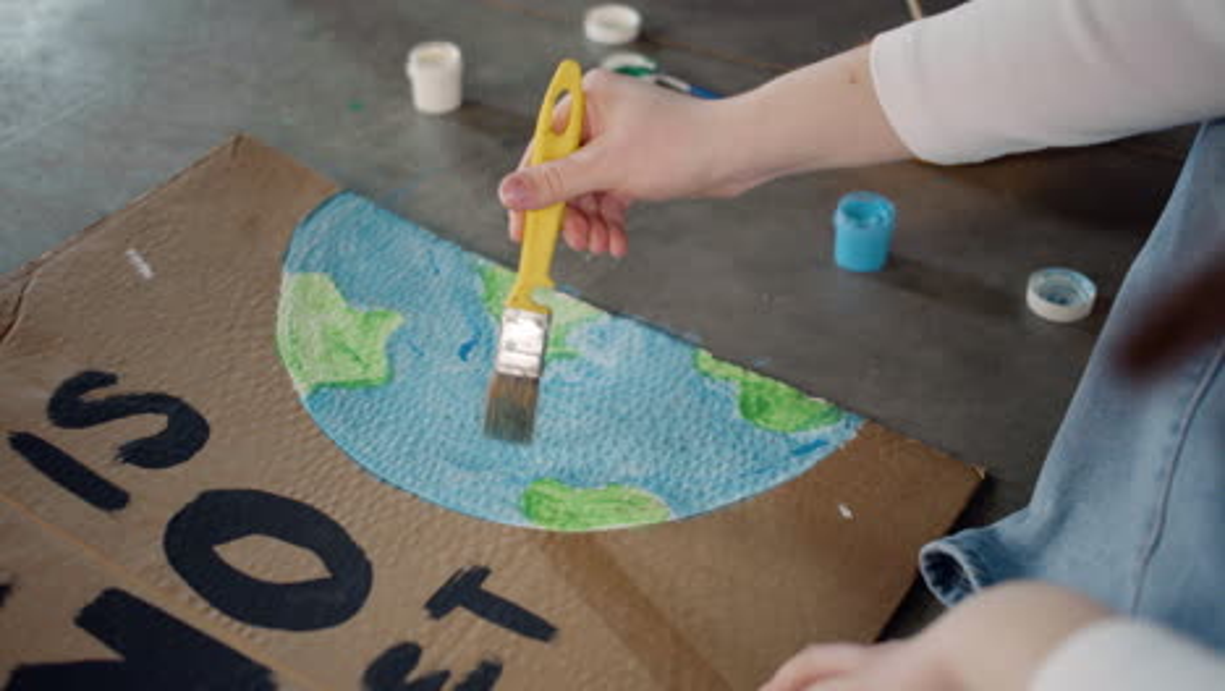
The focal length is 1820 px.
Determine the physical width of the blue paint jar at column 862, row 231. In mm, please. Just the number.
29

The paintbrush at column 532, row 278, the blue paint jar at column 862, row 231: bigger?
paintbrush

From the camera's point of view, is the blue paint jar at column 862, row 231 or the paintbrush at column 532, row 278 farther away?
blue paint jar

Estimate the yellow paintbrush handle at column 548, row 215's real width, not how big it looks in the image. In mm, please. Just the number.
22

